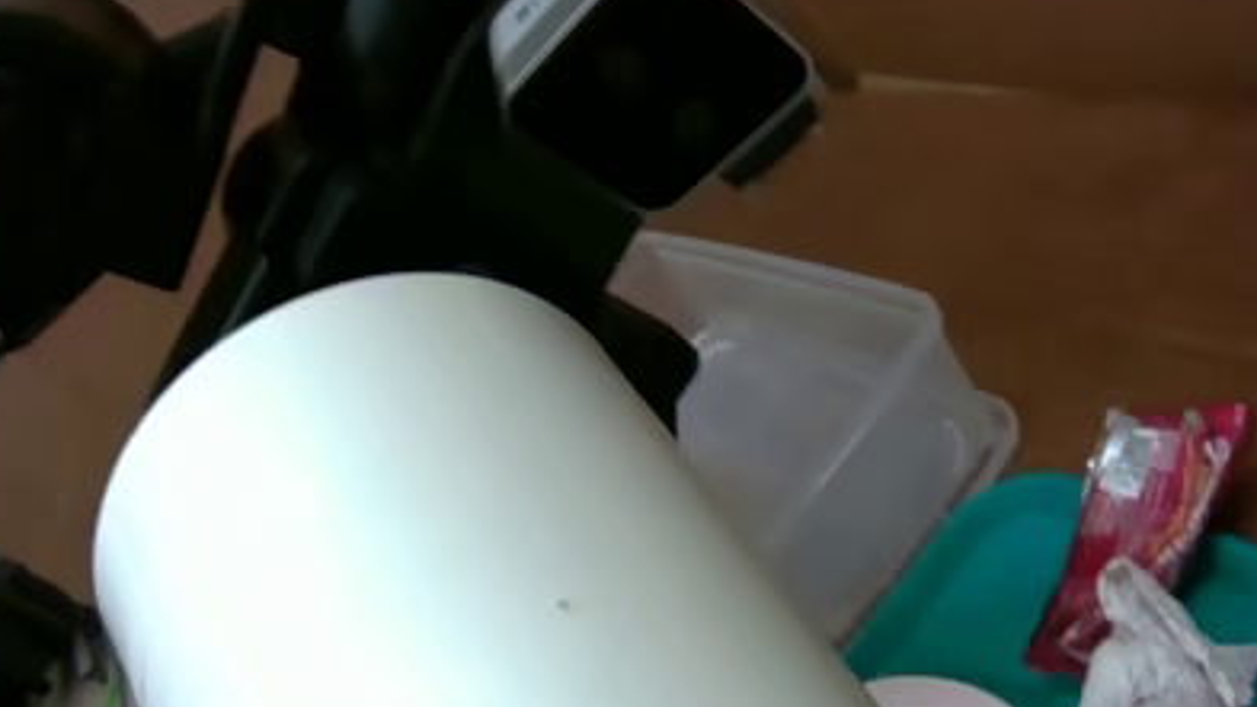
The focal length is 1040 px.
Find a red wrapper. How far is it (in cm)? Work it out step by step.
Pixel: (1165, 462)
Edges: (1081, 514), (1191, 555)
Apparent size = √((1191 − 1081)² + (555 − 514)²) = 117 px
Physical size ≈ 5.3 cm
Depth = focal length × physical size ÷ apparent size = 1040 × 5.3 ÷ 117 = 47.1 cm
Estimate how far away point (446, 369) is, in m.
0.106
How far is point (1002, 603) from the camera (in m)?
0.504
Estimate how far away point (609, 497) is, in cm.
9.9
